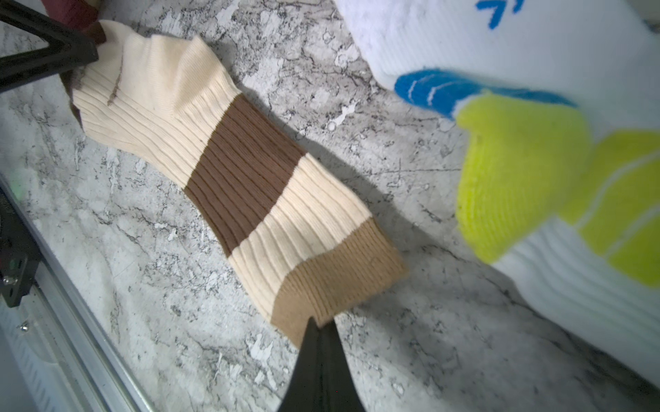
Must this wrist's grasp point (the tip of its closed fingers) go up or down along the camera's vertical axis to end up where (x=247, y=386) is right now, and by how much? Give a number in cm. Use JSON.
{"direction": "down", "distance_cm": 5.8}

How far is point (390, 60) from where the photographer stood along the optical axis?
113 mm

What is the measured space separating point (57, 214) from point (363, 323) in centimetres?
32.9

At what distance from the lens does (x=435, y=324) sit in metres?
0.108

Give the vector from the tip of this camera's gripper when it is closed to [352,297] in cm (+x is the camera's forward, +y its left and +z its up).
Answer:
(1.2, -1.4, 0.8)

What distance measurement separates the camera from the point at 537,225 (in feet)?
0.247

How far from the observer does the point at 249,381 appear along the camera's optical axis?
0.472 feet

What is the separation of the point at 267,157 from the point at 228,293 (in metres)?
0.088

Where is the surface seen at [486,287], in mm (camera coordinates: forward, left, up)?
(102, -73, -36)

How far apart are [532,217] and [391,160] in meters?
0.062

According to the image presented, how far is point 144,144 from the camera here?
18.2 cm

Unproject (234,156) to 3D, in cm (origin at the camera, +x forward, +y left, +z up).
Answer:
(14.8, 5.6, 2.6)

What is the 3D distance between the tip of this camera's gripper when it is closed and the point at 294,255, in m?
0.040

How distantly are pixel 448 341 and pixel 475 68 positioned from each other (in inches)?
4.51

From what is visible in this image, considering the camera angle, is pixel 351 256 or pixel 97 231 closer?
pixel 351 256

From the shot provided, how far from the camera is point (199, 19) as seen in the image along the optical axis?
7.05 inches

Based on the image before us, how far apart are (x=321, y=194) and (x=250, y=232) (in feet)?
0.162

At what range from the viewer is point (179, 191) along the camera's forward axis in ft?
0.577

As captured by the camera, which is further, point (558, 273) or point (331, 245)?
point (331, 245)

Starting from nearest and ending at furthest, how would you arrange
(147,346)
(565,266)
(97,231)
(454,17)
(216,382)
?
(565,266), (454,17), (216,382), (147,346), (97,231)

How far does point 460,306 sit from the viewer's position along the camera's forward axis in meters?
0.105

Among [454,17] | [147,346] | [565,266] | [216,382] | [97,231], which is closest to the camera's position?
[565,266]

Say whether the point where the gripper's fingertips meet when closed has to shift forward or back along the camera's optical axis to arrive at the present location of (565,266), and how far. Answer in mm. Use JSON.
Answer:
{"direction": "back", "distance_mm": 18}

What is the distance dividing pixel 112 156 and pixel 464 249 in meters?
0.285

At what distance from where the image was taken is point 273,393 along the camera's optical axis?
0.450 feet

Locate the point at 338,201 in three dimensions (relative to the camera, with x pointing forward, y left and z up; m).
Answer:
(0.122, -0.009, 0.000)

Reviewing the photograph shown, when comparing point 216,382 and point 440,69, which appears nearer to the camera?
point 440,69
